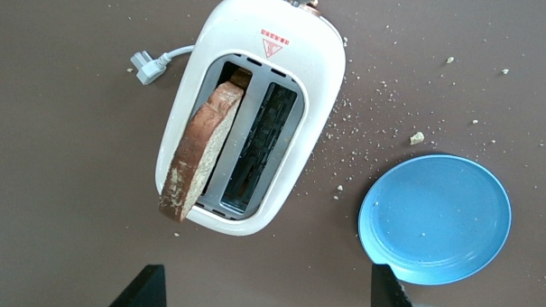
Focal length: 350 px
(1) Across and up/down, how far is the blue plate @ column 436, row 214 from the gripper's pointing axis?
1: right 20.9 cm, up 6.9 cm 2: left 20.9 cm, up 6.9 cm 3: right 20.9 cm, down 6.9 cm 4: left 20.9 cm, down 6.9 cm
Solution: 3
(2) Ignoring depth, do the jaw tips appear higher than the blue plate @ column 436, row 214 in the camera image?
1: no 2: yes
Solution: 1
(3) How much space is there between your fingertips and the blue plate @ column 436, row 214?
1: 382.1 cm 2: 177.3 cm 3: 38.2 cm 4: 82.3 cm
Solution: 3
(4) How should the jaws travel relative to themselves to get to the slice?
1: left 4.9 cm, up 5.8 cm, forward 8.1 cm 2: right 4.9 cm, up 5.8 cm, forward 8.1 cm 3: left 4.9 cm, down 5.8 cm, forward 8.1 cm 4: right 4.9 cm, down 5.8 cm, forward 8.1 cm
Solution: 1
